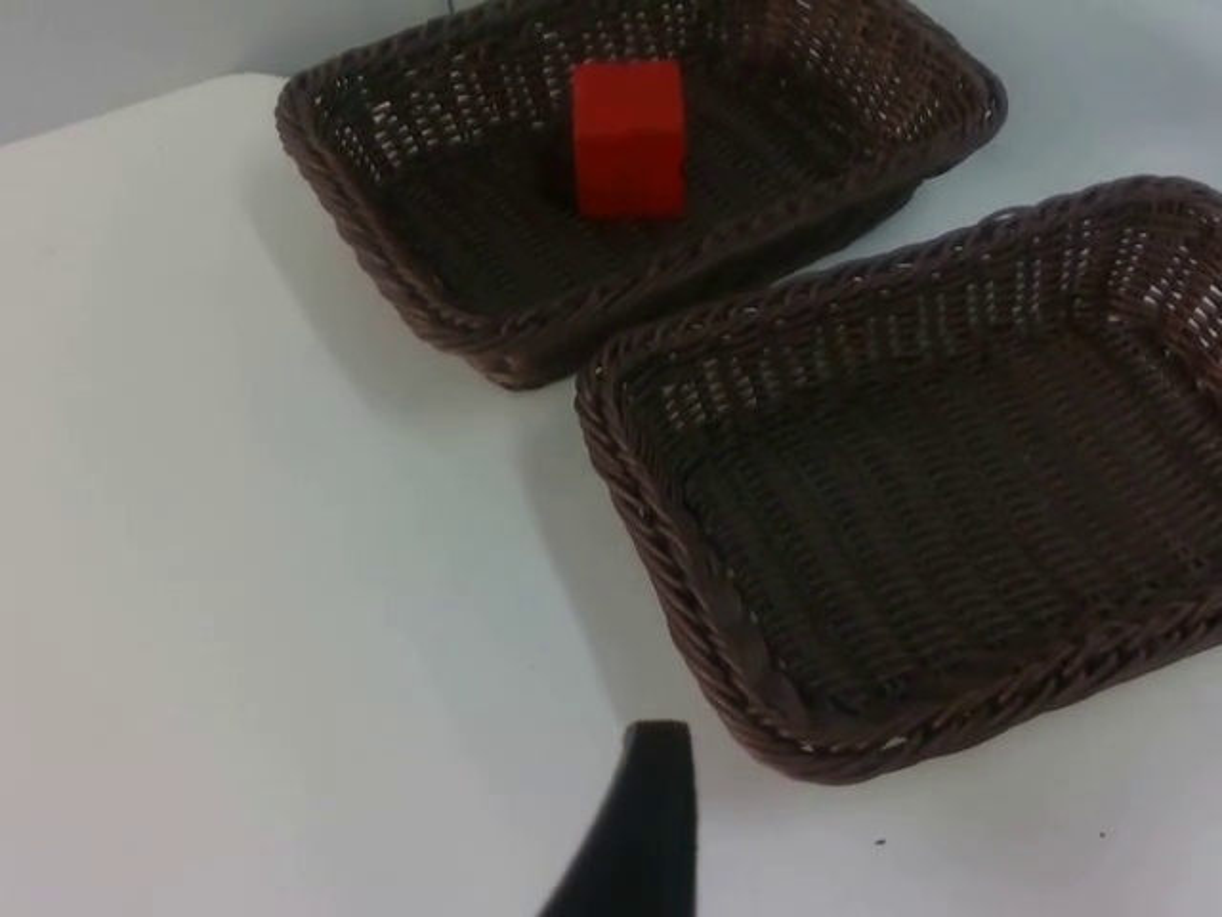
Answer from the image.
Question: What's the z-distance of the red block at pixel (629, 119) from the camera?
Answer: 0.512 meters

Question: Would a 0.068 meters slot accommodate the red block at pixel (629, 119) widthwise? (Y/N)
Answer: Y

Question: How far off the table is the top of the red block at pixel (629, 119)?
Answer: 0.072 meters

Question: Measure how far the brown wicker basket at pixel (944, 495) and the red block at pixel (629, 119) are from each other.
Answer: 0.211 meters

